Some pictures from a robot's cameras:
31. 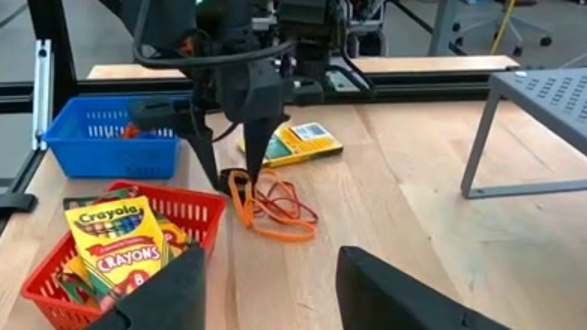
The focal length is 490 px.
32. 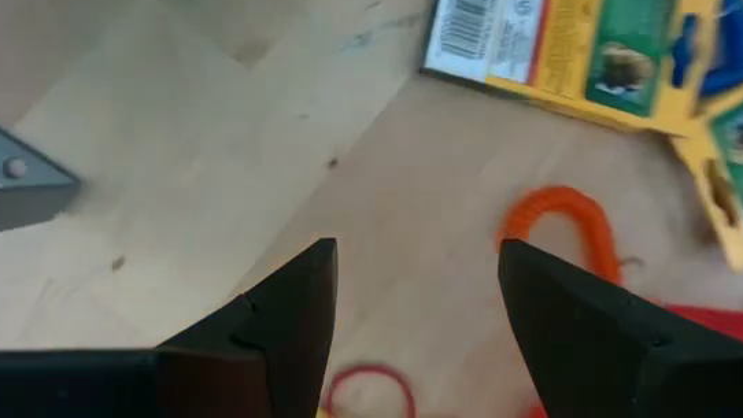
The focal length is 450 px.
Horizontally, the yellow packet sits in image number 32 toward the right.
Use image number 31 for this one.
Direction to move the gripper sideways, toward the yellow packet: left.
